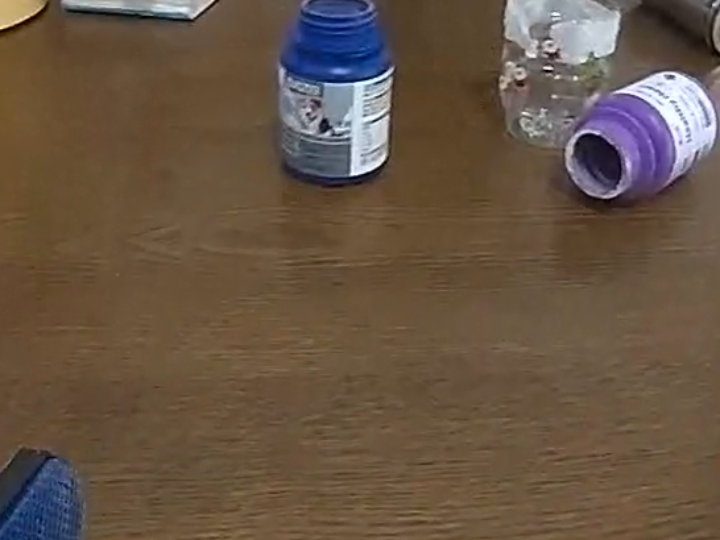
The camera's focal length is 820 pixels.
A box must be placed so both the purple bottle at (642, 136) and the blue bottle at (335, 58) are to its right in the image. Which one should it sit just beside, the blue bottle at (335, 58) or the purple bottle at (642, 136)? the blue bottle
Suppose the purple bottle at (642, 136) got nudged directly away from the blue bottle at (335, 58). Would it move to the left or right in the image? right
